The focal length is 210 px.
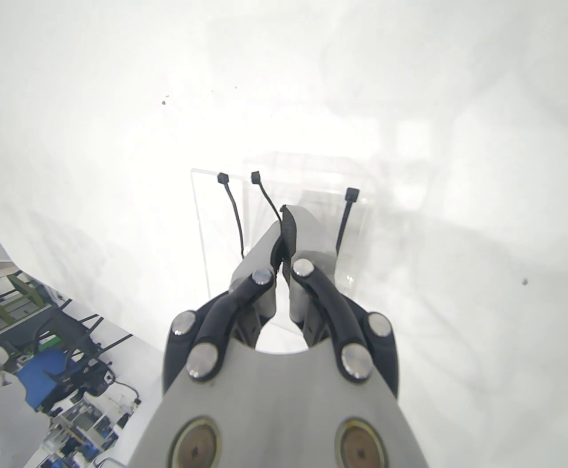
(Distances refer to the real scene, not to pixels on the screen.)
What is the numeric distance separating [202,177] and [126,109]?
80 millimetres

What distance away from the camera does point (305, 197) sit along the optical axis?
131 mm

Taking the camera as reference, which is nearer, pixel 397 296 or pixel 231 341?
pixel 231 341

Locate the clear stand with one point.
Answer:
(203, 230)

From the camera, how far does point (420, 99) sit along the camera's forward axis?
9.1 centimetres

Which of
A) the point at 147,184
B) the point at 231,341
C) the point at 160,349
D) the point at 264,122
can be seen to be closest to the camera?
the point at 231,341

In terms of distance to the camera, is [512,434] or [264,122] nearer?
[264,122]

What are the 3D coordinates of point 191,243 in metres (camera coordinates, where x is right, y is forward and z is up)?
(-0.094, 0.192, -0.020)

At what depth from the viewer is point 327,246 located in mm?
83

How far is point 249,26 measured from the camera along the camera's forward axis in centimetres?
10.2

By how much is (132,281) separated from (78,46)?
25.2 centimetres

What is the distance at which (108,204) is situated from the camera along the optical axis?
0.217 meters

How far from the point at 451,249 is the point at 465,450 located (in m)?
0.200

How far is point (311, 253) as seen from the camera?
0.264 ft

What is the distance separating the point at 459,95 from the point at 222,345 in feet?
0.444

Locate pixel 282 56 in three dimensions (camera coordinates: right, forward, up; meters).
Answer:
(-0.003, 0.103, 0.086)

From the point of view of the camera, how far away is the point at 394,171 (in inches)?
4.20

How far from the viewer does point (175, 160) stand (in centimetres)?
15.7
